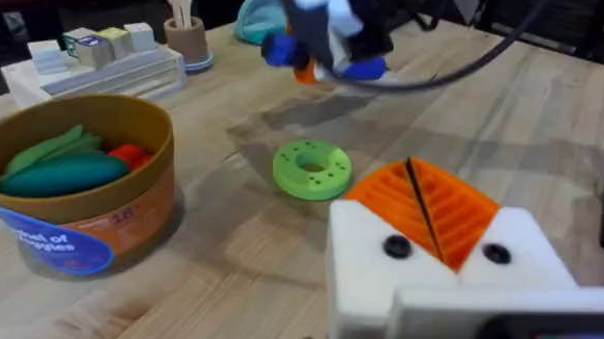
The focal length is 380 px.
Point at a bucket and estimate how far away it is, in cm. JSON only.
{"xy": [89, 230], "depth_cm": 26.6}
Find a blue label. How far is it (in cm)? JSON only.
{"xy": [70, 251], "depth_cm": 27.6}
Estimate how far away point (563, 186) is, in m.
0.46
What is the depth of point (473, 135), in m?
0.53
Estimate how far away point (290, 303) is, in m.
0.30
